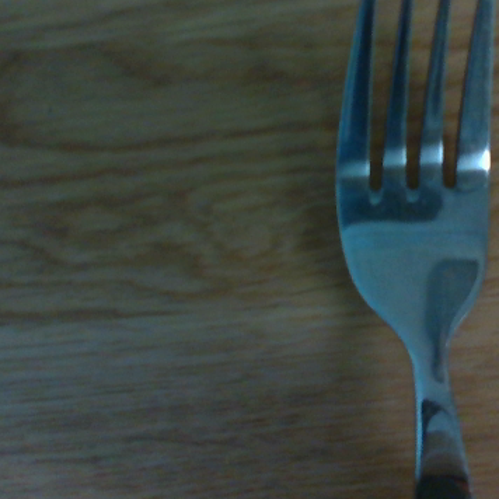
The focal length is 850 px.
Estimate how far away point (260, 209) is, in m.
0.16
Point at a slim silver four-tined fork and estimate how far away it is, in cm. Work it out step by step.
Location: (415, 220)
Edges: (340, 231), (489, 235)
Size in pixels = √((489 − 340)² + (235 − 231)²) = 149 px
Real size ≈ 2.6 cm
Distance from the camera = focal length × real size ÷ size in pixels = 850 × 2.6 ÷ 149 = 14.8 cm
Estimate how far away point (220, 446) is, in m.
0.16
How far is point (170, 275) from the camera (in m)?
0.16
